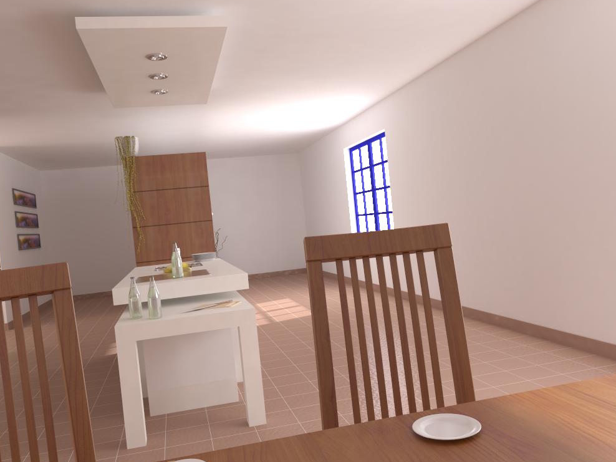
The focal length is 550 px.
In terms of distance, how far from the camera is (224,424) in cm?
309

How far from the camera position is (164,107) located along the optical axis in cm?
615

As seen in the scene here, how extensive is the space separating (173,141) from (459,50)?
15.9 ft

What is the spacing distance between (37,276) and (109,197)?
1010 cm

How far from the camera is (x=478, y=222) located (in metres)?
5.05

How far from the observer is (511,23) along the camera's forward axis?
4303 millimetres

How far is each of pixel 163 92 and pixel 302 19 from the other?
166 cm

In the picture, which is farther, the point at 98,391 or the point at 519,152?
the point at 519,152

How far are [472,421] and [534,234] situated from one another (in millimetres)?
3716

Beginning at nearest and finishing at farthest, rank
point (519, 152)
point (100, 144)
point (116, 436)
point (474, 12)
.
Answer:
1. point (116, 436)
2. point (474, 12)
3. point (519, 152)
4. point (100, 144)

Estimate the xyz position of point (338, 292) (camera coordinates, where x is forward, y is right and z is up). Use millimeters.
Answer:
(8024, 438, -895)

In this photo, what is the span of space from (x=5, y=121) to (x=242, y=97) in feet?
8.62

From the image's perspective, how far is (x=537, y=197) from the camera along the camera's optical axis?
4.21m

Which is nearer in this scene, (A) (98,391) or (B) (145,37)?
(B) (145,37)

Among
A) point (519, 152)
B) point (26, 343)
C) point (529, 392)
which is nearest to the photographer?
point (529, 392)

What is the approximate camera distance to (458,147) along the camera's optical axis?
5260 millimetres

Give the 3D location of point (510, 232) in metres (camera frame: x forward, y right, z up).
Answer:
(4.59, 1.68, -0.01)

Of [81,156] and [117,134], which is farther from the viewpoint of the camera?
[81,156]

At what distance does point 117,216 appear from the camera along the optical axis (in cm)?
1067

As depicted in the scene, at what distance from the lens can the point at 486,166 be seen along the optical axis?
483 centimetres

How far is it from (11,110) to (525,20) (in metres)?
4.87

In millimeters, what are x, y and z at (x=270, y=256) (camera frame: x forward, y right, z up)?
(11376, -764, -526)

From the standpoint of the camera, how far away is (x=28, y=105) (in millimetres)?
5479
